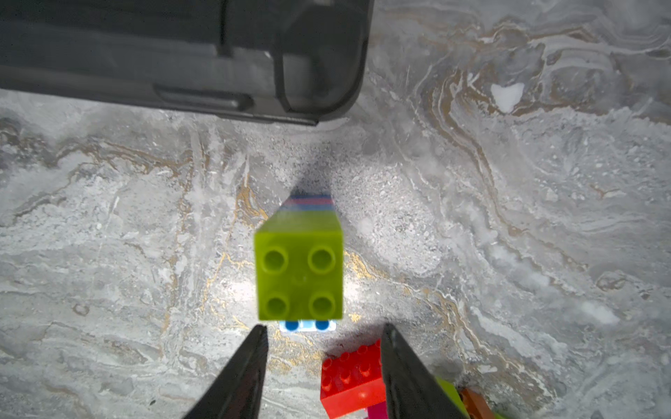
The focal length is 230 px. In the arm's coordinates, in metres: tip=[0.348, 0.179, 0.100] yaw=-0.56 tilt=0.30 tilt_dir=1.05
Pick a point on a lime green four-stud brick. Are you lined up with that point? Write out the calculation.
Lime green four-stud brick: at (299, 276)
Where the gripper would land: (328, 254)
Offset right in the image ≈ -0.009 m
Offset up in the image ≈ 0.028 m (as if seen from straight overhead; perspective puts the point's pixel below the landing spot)
Image right, in the arm's axes = (cos(yaw), sin(yaw)) = (cos(-0.56), sin(-0.56)) = (0.847, -0.531)
Image up, in the arm's axes = (-sin(yaw), cos(yaw)) = (0.531, 0.847)
Move = offset right · image right + offset up · image up = -0.009 · (0.847, -0.531) + 0.028 · (0.531, 0.847) = (0.007, 0.028) m
New position = tip + move = (0.348, 0.179) + (0.007, 0.028) = (0.355, 0.207) m
Length of the move = √(0.007² + 0.028²) = 0.029 m
Lined up (within 0.02 m)? 0.029 ≥ 0.02, so no
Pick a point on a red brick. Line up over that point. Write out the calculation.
Red brick: at (352, 376)
Where the gripper would land: (328, 254)
Offset right in the image ≈ 0.018 m
Offset up in the image ≈ -0.084 m
Image right, in the arm's axes = (cos(yaw), sin(yaw)) = (cos(-0.56), sin(-0.56)) = (0.847, -0.531)
Image up, in the arm's axes = (-sin(yaw), cos(yaw)) = (0.531, 0.847)
Move = offset right · image right + offset up · image up = 0.018 · (0.847, -0.531) + (-0.084) · (0.531, 0.847) = (-0.029, -0.081) m
New position = tip + move = (0.348, 0.179) + (-0.029, -0.081) = (0.319, 0.098) m
Length of the move = √((-0.029)² + (-0.081)²) = 0.086 m
Lined up already (within 0.02 m)? 0.086 ≥ 0.02, so no
